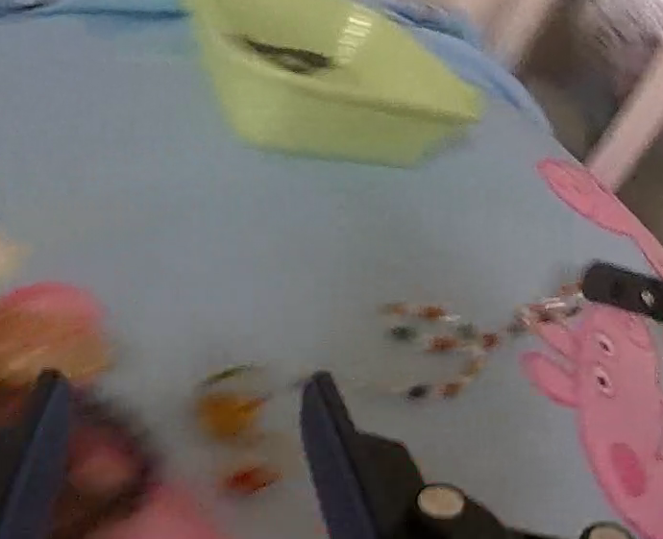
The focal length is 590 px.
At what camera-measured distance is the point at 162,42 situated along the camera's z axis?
1.195 ft

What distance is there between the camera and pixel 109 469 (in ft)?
0.524

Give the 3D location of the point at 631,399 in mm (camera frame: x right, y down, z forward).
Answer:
(185, 76, 320)

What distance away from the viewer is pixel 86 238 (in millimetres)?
219

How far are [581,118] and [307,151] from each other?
49.3cm

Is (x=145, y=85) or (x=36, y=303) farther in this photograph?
(x=145, y=85)

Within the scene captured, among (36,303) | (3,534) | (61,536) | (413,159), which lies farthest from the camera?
(413,159)

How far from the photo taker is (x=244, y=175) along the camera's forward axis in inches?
11.63

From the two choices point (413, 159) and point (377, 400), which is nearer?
point (377, 400)

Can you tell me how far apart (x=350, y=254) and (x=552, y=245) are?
0.599ft

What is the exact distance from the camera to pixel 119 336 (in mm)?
196

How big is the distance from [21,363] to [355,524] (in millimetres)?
133

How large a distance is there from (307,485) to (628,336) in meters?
0.275

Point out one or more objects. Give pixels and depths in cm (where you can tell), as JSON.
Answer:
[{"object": "blue sheet", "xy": [81, 182], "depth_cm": 23.9}, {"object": "thin multicoloured bead necklace", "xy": [446, 345]}]

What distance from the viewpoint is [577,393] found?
29.6 cm

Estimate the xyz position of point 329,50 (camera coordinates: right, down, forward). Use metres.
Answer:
(0.003, -0.172, 0.449)

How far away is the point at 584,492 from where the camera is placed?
0.250 metres

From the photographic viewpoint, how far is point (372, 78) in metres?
0.441
